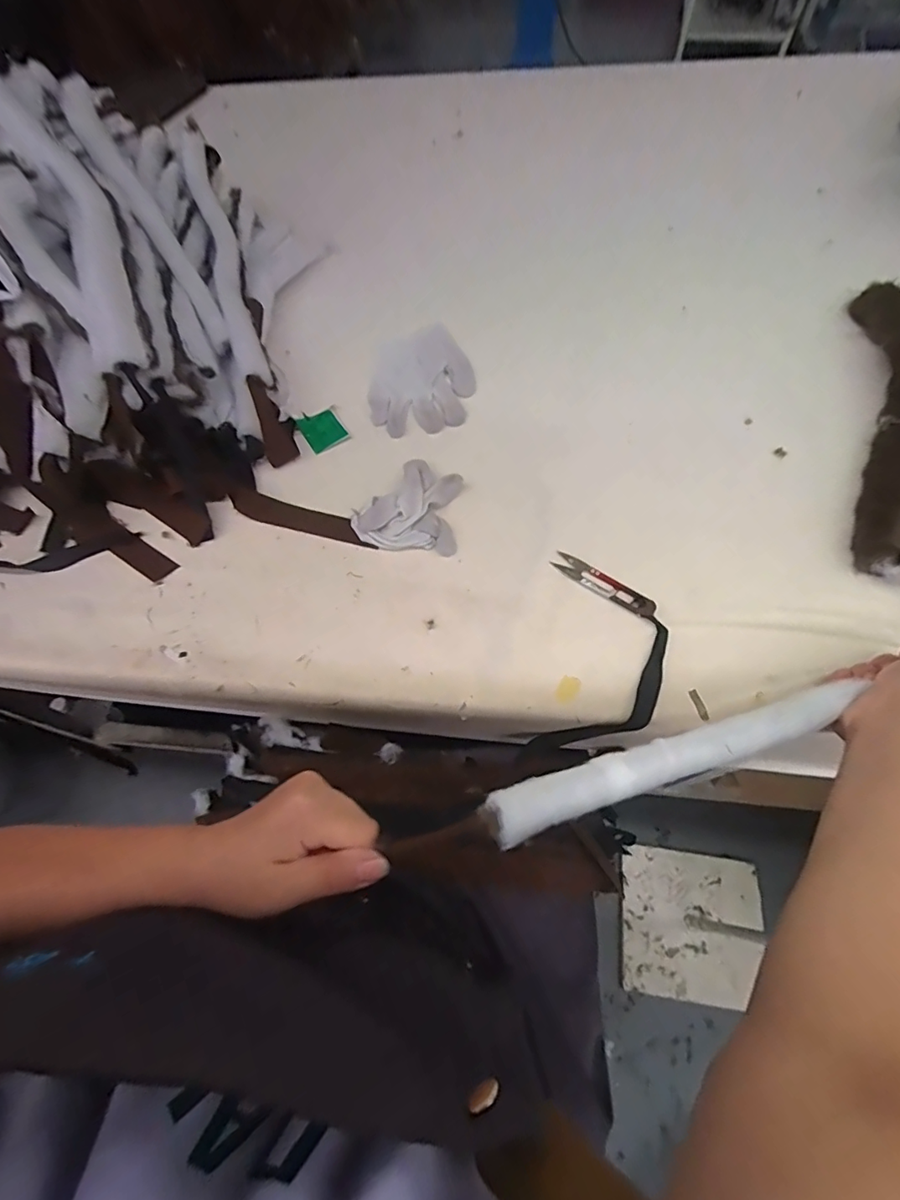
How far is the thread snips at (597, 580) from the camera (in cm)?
46.4
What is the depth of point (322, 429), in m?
0.60
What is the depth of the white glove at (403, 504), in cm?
51.6
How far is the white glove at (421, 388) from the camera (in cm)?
59.2
